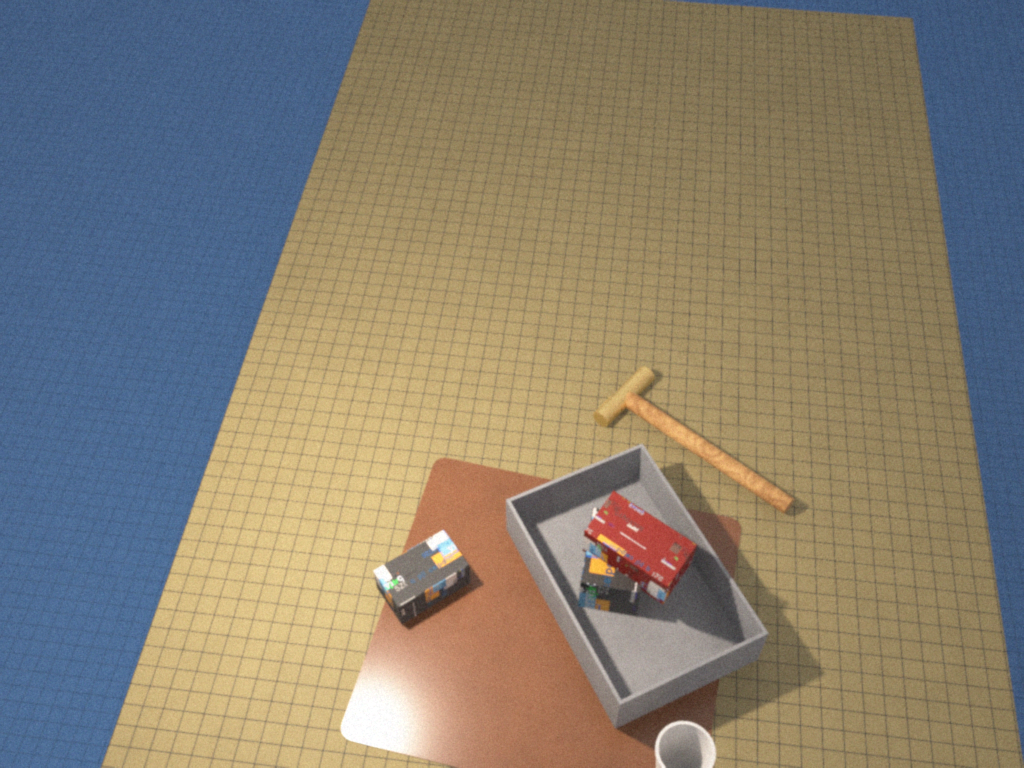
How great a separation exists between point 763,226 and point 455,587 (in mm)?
819

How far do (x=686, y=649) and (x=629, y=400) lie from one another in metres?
0.373

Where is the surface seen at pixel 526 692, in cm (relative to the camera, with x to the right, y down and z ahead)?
(1.8, 37.3, 134.8)

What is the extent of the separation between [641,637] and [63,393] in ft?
5.311

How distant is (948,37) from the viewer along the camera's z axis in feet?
10.675

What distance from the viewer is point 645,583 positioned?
1.340 meters

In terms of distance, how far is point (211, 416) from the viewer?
243.9 cm

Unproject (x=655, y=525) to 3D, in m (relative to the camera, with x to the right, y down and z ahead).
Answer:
(0.172, 0.169, 1.333)

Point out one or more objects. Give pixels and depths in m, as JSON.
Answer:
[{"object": "box", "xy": [422, 576], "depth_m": 1.389}]

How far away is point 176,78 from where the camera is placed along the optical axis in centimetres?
315.3

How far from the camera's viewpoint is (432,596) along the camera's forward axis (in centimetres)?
139.8

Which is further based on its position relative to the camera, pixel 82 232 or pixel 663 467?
pixel 82 232

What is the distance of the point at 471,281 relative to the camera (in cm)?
175.8

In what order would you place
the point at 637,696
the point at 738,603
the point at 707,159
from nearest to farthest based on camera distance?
the point at 637,696, the point at 738,603, the point at 707,159

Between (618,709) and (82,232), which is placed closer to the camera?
(618,709)

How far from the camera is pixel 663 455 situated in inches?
61.29

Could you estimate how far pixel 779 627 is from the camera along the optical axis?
4.590 ft

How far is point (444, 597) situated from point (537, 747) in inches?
8.81
